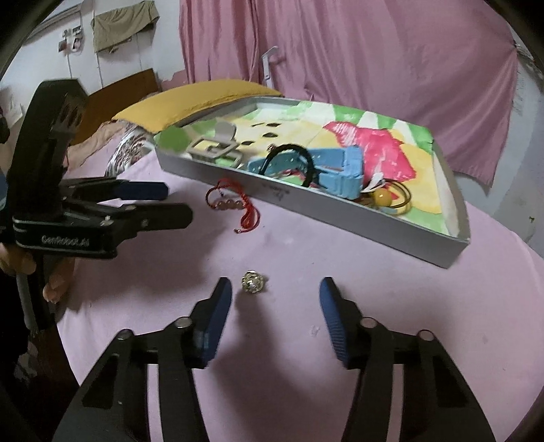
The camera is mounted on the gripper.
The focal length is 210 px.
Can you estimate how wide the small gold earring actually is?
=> Maybe 1.6cm.
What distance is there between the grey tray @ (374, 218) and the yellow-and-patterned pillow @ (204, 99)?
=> Just about 64.6cm.
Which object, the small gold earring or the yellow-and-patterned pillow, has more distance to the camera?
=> The yellow-and-patterned pillow lies farther out.
